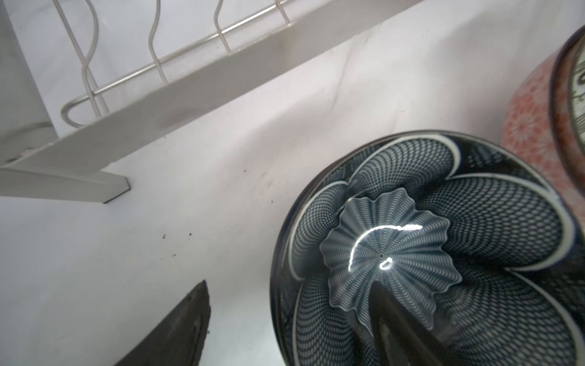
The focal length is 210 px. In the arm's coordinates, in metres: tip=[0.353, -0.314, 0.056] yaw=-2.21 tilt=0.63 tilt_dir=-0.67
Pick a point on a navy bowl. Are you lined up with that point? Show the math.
Navy bowl: pixel (411, 222)
Where the gripper would land if lowered vertically: (288, 296)
Offset right in the picture: about 0.071 m
Offset up in the picture: about 0.030 m
Picture right, in the arm's axes = (cos(yaw), sin(yaw)) = (cos(-2.21), sin(-2.21)) = (-0.597, -0.803)
Picture up, in the arm's axes = (-sin(yaw), cos(yaw)) = (0.803, -0.597)
Move = offset right * picture right + offset up * picture up = 0.071 * (-0.597, -0.803) + 0.030 * (0.803, -0.597) = (-0.018, -0.075) m
Target = tip + move = (0.353, -0.314) + (-0.018, -0.075) = (0.335, -0.389) m
Length of the move = sqrt((-0.018)^2 + (-0.075)^2) = 0.077 m
Lined up (within 0.02 m)? 0.077 >= 0.02, so no
